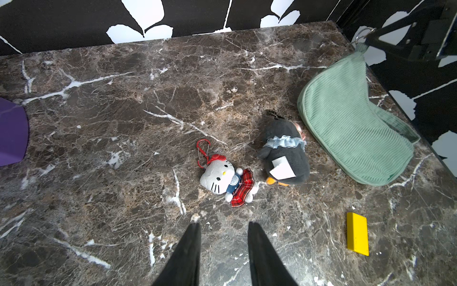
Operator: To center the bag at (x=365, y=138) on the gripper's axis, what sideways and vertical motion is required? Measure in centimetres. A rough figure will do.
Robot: In the gripper's frame, pointing the fingers straight at the bag at (x=365, y=138) calls for a shift of 34 centimetres to the right and 8 centimetres down.
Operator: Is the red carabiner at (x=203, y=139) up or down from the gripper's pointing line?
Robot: To aim directly at the red carabiner at (x=203, y=139), the end effector must shift, in its own frame, down.
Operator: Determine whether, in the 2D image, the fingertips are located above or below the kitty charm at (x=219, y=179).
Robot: In the 2D image, the fingertips are below the kitty charm at (x=219, y=179).
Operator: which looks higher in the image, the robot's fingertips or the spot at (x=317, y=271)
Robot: In the image, the robot's fingertips appear higher than the spot at (x=317, y=271).
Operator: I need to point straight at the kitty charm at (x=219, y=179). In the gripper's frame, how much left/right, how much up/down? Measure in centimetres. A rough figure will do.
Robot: The sideways and vertical offset from the gripper's axis to the kitty charm at (x=219, y=179) is 1 centimetre to the left and 8 centimetres down.
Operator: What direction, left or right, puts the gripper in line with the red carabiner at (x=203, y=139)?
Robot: It's left for the red carabiner at (x=203, y=139).
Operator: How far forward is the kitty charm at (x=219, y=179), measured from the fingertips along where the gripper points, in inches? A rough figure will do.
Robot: That'd be 5 inches.
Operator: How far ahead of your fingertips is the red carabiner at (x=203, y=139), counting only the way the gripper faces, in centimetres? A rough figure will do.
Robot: Estimated 21 centimetres.
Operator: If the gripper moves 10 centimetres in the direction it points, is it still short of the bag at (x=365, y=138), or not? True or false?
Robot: True.
